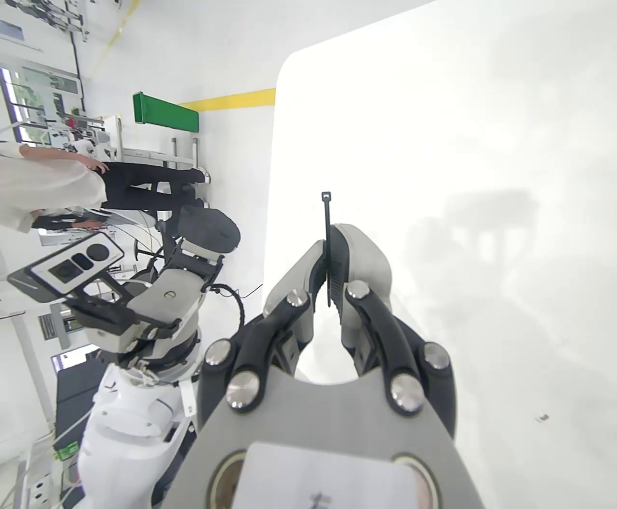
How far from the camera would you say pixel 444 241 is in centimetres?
24.5

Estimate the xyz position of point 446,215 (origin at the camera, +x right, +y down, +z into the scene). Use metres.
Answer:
(0.134, -0.026, 0.241)

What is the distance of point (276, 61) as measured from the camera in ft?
4.503

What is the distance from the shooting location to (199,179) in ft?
7.124

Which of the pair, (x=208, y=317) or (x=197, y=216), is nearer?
(x=197, y=216)

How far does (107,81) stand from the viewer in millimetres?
3850

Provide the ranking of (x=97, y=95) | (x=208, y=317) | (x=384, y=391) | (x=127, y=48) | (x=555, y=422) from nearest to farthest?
(x=384, y=391)
(x=555, y=422)
(x=208, y=317)
(x=127, y=48)
(x=97, y=95)

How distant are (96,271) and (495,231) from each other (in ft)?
1.329

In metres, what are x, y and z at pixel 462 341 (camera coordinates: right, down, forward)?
(0.153, 0.117, 0.243)

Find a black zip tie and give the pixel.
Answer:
(327,217)

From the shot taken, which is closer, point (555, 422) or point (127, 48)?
point (555, 422)

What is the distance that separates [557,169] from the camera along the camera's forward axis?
183mm

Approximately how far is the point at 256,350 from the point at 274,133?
0.437 meters

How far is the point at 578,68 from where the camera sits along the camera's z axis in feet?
0.557

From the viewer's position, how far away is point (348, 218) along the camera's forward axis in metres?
0.327

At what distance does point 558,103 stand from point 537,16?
0.078 m

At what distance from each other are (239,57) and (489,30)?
1.998 metres

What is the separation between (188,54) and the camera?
2.118m
